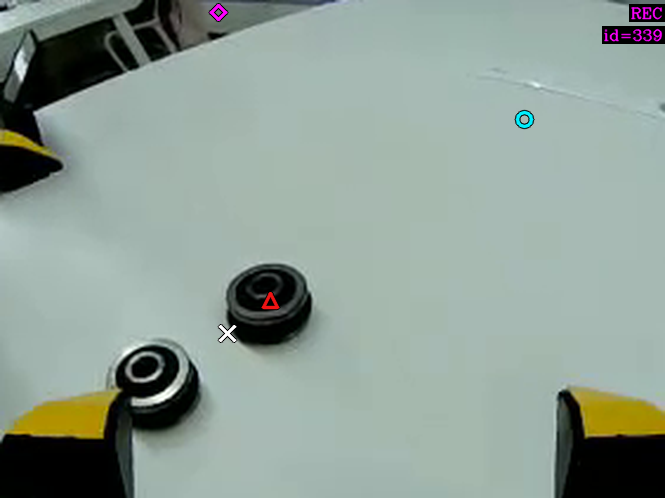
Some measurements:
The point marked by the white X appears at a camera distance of 251 millimetres.
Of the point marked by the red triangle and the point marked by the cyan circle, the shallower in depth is the point marked by the red triangle.
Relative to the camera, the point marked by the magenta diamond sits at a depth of 3442 millimetres.
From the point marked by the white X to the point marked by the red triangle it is 32 millimetres.
